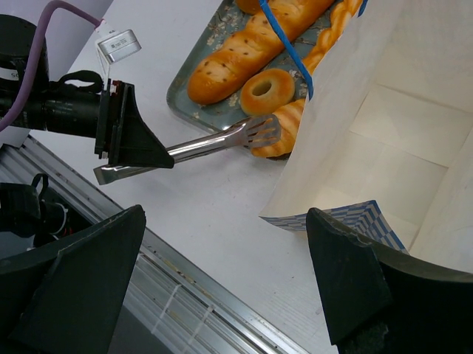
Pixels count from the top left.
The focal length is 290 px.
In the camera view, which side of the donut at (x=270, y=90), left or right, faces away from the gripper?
Right.
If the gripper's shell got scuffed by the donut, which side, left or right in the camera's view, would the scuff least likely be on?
Left.
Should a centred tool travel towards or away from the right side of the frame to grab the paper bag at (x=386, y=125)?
Towards.
